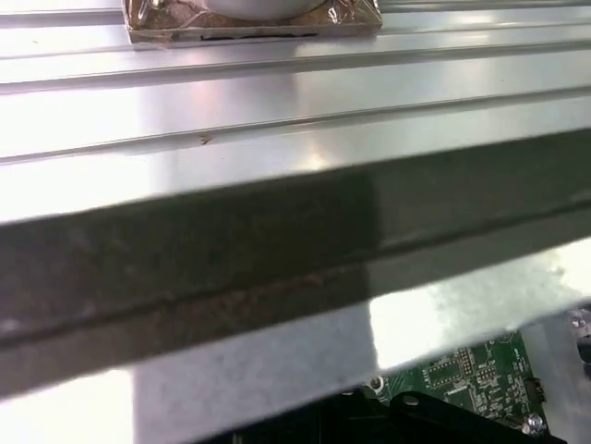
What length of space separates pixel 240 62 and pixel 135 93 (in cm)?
6.5

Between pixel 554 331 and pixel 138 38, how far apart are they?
30.9 cm

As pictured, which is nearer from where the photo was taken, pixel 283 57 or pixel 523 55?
pixel 283 57

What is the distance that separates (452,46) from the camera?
263mm

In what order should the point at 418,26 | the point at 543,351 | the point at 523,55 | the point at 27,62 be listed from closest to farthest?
1. the point at 27,62
2. the point at 543,351
3. the point at 418,26
4. the point at 523,55

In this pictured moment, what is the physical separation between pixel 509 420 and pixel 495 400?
0.041 feet

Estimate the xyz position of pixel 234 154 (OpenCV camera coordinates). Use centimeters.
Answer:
(-3.5, -4.2, 21.7)

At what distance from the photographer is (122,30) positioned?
0.207 metres

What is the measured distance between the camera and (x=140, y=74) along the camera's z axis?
0.677 ft

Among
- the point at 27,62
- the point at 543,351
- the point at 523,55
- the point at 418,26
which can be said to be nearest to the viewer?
the point at 27,62

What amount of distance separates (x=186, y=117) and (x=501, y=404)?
0.787ft

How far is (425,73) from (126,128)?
0.652ft

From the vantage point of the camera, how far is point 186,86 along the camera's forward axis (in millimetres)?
214

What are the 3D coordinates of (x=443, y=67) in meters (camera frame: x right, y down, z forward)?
(0.107, -0.112, 0.259)

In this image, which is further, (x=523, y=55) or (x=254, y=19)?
(x=523, y=55)

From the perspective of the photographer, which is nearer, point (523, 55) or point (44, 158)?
point (44, 158)

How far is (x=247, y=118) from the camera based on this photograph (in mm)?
220

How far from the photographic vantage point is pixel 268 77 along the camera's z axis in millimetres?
226

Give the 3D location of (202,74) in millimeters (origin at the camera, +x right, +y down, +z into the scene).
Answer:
(-54, -90, 216)

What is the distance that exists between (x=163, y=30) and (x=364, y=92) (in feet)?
0.417

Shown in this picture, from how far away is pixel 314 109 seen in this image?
231 millimetres

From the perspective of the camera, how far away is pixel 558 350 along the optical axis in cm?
23.0

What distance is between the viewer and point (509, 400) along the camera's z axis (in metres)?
0.201
